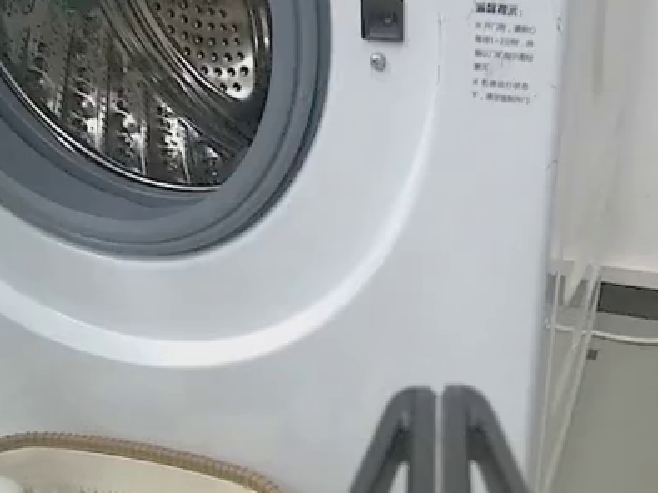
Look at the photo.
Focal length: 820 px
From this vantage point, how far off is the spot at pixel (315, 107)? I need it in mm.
485 millimetres.
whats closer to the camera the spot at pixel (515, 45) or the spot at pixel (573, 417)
The spot at pixel (515, 45).
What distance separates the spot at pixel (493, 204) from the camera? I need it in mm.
439 millimetres.
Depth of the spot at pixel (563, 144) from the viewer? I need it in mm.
422 millimetres.
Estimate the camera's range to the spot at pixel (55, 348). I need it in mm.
640 millimetres.
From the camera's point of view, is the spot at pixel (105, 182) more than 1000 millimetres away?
No.
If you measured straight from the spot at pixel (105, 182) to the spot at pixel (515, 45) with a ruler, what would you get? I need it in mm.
345 millimetres.
